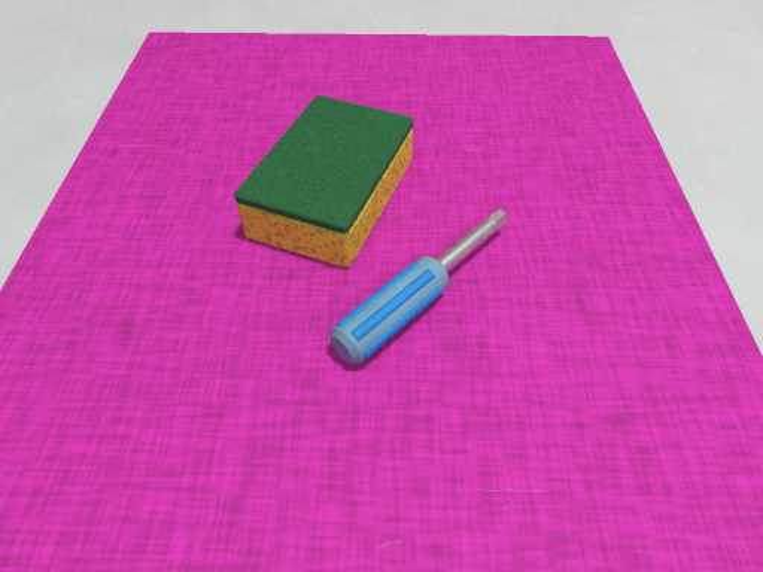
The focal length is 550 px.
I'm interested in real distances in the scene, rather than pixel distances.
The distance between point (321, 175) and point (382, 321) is 4 inches.
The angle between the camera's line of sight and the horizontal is 51 deg.
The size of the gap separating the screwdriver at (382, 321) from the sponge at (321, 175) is 1 inch.
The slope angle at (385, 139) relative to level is 0 deg.
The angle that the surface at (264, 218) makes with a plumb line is 2 deg.
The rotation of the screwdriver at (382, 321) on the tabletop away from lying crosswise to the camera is 46 deg.
